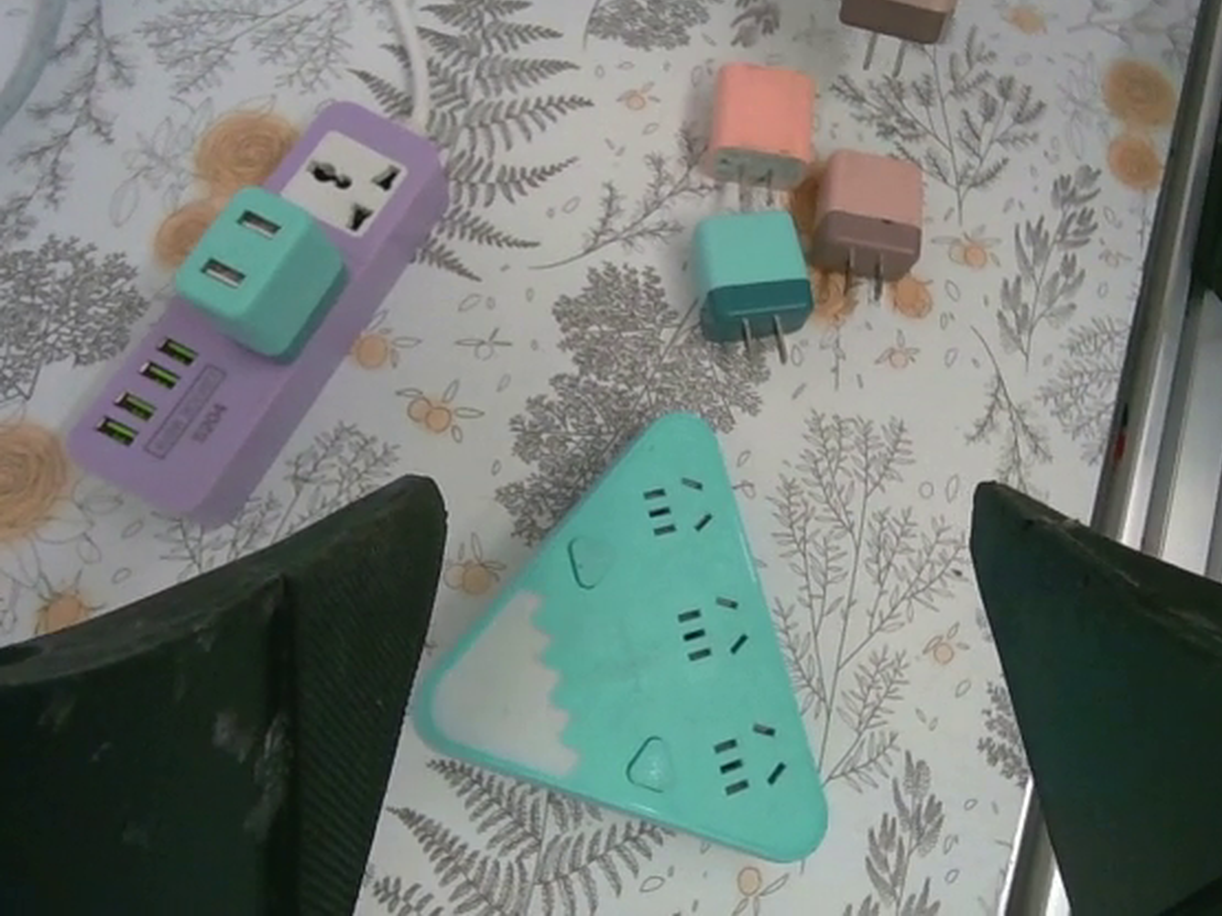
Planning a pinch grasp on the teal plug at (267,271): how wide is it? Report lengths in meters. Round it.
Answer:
Roughly 0.04 meters.
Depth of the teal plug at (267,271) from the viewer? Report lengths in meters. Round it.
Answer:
Roughly 0.25 meters.
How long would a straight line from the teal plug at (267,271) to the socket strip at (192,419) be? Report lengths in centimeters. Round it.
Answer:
Roughly 7 centimeters.
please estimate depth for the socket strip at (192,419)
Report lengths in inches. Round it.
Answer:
Roughly 11 inches.
